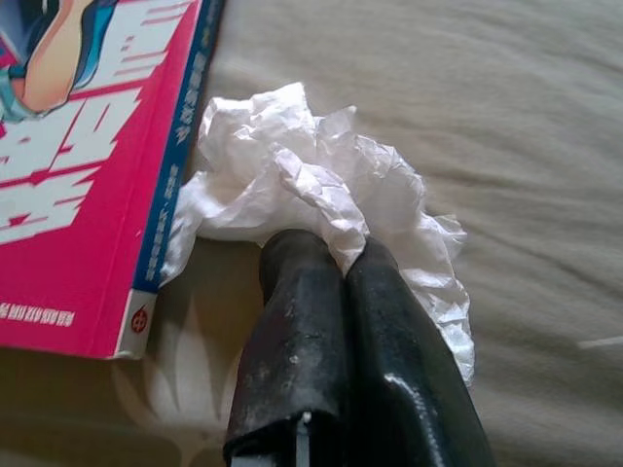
The photo places the crumpled white tissue at (311,165) at a depth of 10.8 cm.
Out of the spot at (262,78) and the spot at (8,224), closest to the camera is the spot at (8,224).
distance from the crumpled white tissue at (311,165) to the spot at (262,78) is roughly 3.2 cm
The spot at (179,317) is at a depth of 10.4 cm.
The spot at (537,165) and the spot at (179,317) are 11.9 cm apart.
The depth of the spot at (55,227) is 9.3 cm.
The photo places the spot at (139,63) at a depth of 10.5 cm.
The spot at (537,165) lies at roughly 12.4 cm from the camera.
